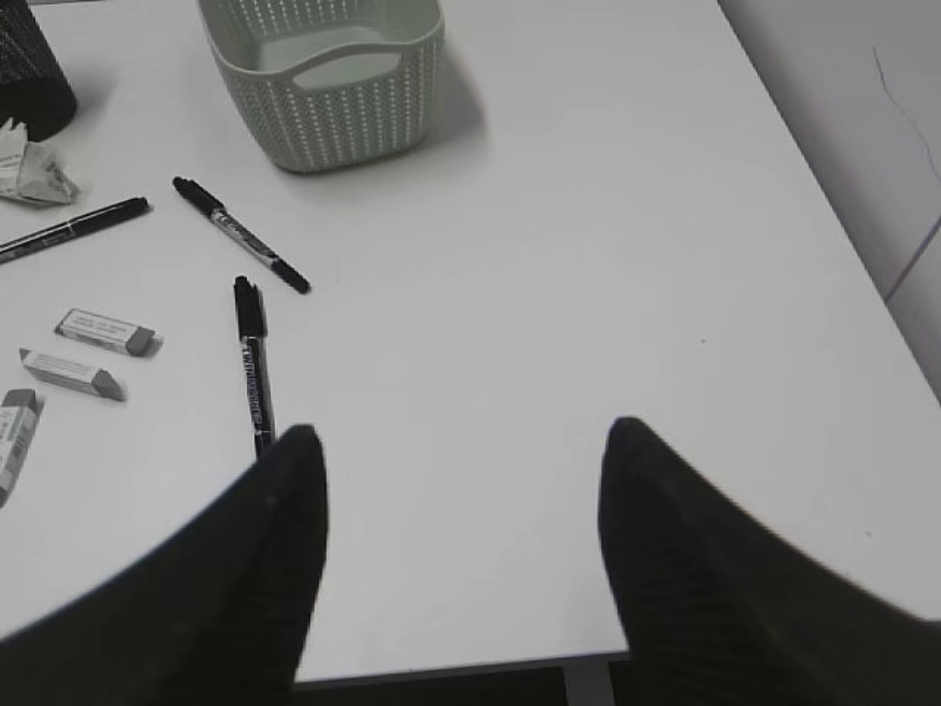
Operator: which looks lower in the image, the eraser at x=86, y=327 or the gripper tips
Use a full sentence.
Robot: In the image, the gripper tips appear lower than the eraser at x=86, y=327.
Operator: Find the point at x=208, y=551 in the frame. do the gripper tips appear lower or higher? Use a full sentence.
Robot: In the frame, the gripper tips appear higher than the point at x=208, y=551.
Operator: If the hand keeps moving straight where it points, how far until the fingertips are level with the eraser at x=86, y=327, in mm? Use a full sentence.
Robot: The approach-axis offset between the TCP and the eraser at x=86, y=327 is 290 mm.
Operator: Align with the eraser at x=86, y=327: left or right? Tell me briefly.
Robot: The eraser at x=86, y=327 is positioned to the gripper's left.
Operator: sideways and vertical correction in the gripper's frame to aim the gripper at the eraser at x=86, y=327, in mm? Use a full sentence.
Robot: The gripper should go 215 mm to the left and 102 mm down.
